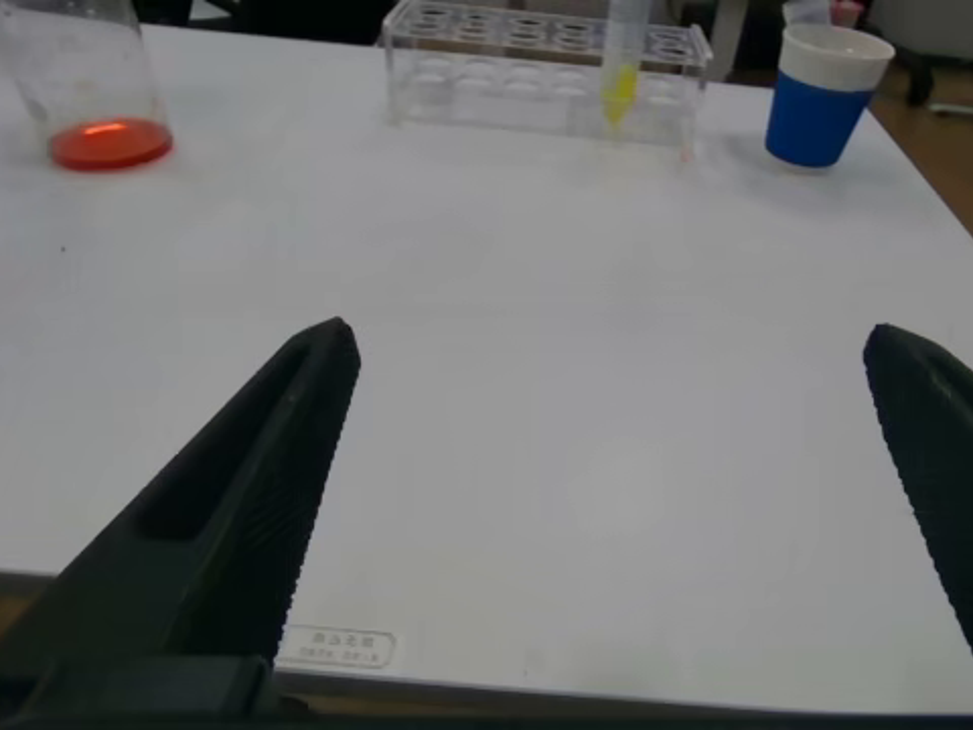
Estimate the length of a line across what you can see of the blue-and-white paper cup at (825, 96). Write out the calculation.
True span ≈ 6.4 cm
Endpoints: (776, 88), (866, 104)
Apparent span = √((866 − 776)² + (104 − 88)²) = 91 px
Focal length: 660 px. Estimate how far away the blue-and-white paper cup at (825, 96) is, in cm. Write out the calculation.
Distance from the camera = focal length × true span / apparent span = 660 × 6.4 / 91 = 46.4 cm
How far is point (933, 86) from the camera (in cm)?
302.5
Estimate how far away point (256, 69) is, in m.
0.566
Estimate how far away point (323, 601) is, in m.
0.230
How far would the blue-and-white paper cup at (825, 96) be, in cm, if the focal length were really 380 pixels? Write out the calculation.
Distance from the camera = focal length × true span / apparent span = 380 × 6.4 / 91 = 26.7 cm
